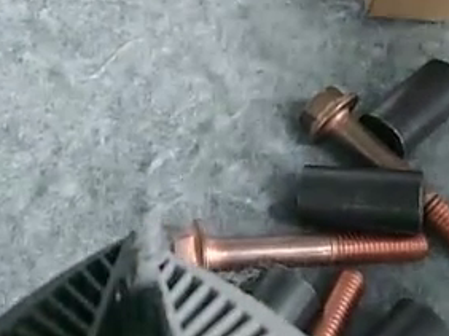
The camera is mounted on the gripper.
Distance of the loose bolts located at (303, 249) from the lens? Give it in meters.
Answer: Around 0.20m
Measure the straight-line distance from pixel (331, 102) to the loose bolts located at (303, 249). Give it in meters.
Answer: Around 0.05m
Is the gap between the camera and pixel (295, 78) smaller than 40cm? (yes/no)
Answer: Yes
